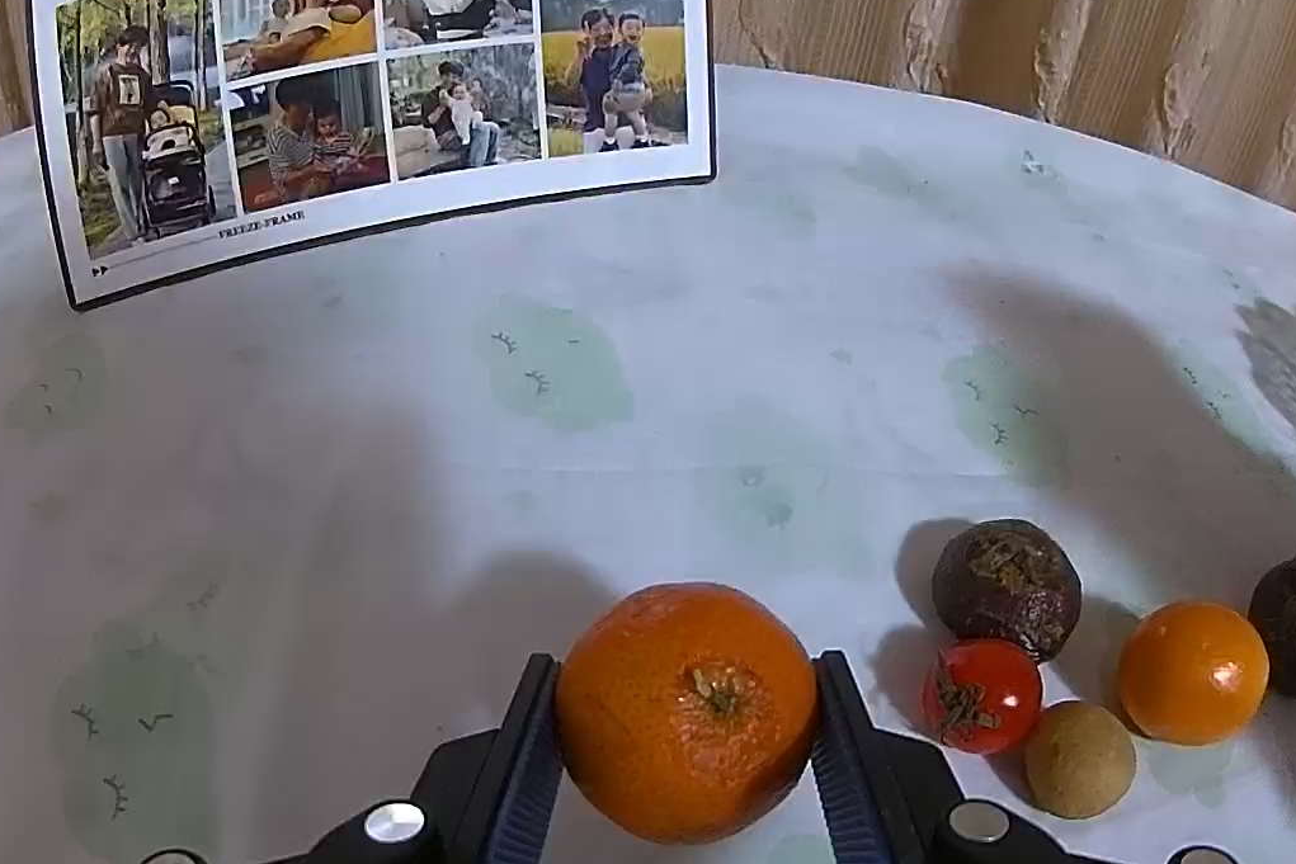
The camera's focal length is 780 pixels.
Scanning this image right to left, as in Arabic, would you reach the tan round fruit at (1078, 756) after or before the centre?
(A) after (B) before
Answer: (B)
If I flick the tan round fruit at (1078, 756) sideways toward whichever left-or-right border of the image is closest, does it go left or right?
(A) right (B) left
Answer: (A)
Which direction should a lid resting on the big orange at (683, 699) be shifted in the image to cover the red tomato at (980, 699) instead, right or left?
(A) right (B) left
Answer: (A)
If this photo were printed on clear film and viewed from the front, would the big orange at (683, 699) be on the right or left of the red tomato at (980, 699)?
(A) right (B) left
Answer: (B)
